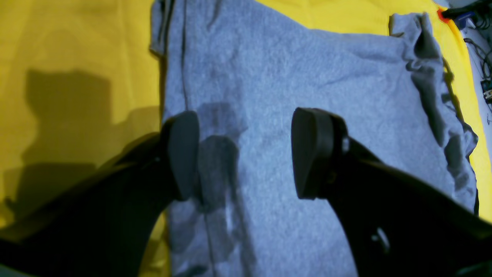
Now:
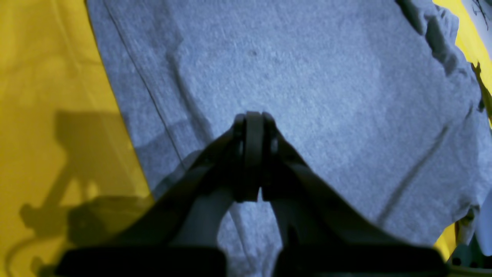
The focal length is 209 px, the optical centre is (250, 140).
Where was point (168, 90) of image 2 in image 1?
[216, 174]
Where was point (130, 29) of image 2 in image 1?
[197, 103]
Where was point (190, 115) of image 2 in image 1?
[230, 206]
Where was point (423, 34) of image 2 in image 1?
[442, 147]
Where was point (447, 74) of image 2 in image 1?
[456, 189]
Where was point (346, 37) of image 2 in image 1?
[381, 141]
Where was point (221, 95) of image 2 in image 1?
[264, 186]
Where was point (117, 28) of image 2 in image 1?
[185, 100]
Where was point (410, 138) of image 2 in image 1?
hidden
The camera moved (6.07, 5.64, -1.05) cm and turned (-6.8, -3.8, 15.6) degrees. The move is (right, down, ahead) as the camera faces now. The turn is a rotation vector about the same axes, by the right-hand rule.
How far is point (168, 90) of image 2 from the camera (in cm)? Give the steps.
In image 1: (216, 174)
Lens distortion: small
With the camera's turn undone = (216, 174) rotated by (6.8, 3.8, -15.6) degrees = (237, 155)
Disparity in x = 237 - 168 = 69 px
Pixels from centre = 237 - 250 = -13 px
Depth = (focal length * move right - pixels from centre * move ahead) / disparity = (209 * 6.07 - (-13) * (-1.05)) / 69 = (1268.63 - 13.65) / 69 = 1254.98 / 69 = 18.2 cm
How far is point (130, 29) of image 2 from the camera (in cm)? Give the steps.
In image 1: (197, 103)
Lens distortion: small
With the camera's turn undone = (197, 103) rotated by (6.8, 3.8, -15.6) degrees = (199, 92)
Disparity in x = 199 - 130 = 69 px
Pixels from centre = 199 - 250 = -51 px
Depth = (focal length * move right - pixels from centre * move ahead) / disparity = (209 * 6.07 - (-51) * (-1.05)) / 69 = (1268.63 - 53.55) / 69 = 1215.08 / 69 = 17.6 cm
